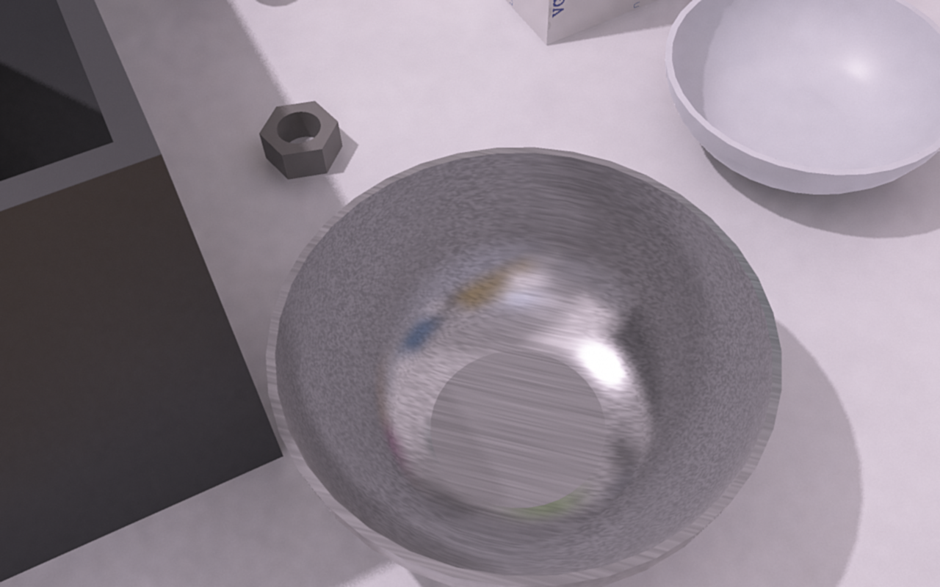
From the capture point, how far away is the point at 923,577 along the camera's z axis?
347 millimetres

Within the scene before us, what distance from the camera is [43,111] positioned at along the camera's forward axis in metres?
0.485

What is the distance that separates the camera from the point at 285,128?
1.527ft

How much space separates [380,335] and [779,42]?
0.260m

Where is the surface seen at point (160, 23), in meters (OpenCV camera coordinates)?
(-0.167, -0.146, 0.526)

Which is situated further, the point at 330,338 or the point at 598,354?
the point at 598,354

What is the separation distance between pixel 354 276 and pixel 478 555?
11.4 cm

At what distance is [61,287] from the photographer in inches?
10.11

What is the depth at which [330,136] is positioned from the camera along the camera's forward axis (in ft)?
1.487

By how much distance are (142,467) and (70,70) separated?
257 millimetres

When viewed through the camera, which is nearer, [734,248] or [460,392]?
[734,248]

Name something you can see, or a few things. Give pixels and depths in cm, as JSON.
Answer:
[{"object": "bowl", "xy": [808, 89], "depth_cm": 48.3}]

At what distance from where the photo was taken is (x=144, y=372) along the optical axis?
300 millimetres

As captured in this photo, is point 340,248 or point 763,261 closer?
point 340,248

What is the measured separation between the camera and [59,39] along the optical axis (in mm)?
516

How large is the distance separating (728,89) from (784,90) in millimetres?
28

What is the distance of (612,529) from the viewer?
0.343m

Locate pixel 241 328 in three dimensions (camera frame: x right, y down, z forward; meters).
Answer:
(-0.096, 0.015, 0.413)
